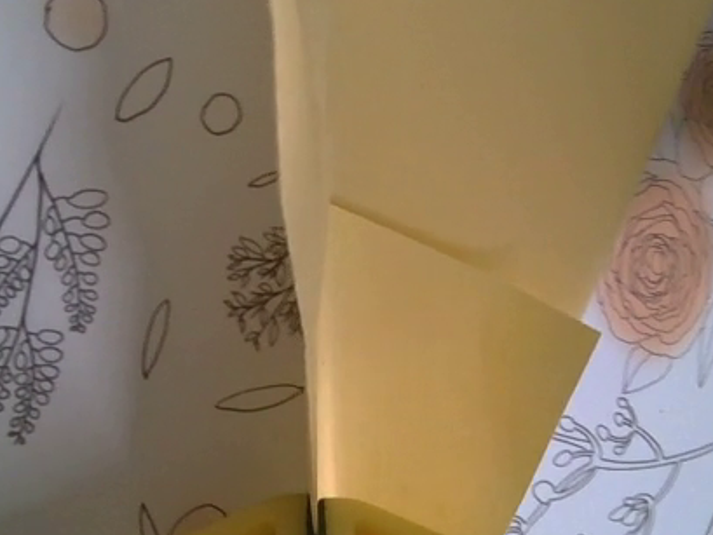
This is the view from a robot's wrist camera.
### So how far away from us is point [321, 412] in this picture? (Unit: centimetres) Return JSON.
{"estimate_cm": 10.5}

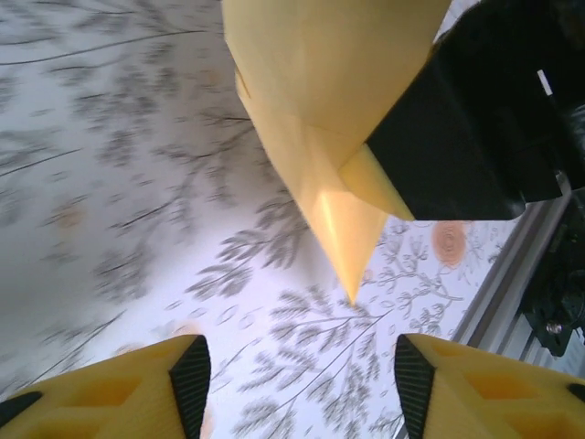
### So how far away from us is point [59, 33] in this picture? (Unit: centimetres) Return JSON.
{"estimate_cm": 15.4}

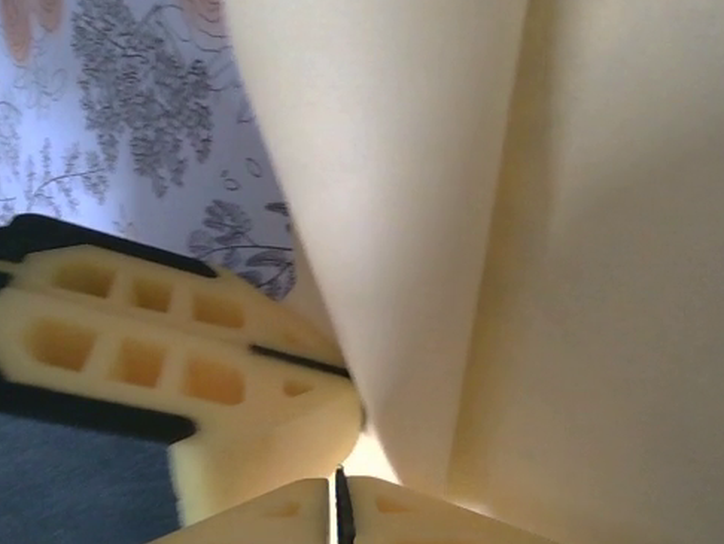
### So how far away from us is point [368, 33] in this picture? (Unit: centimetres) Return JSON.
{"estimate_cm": 9.3}

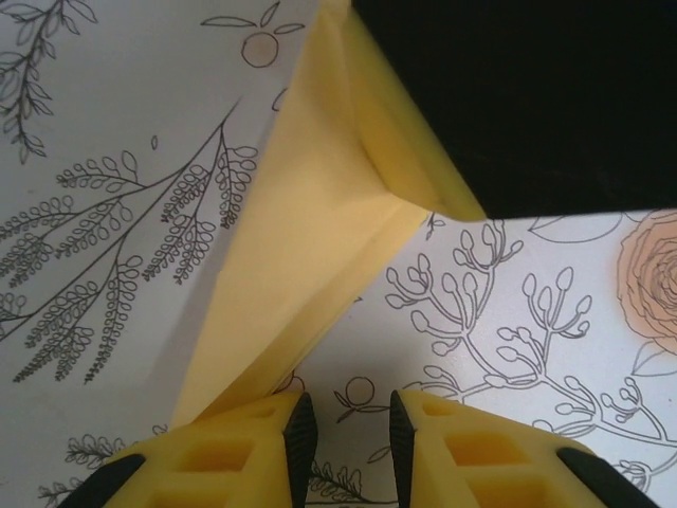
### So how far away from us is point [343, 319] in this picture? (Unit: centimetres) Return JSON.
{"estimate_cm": 9.5}

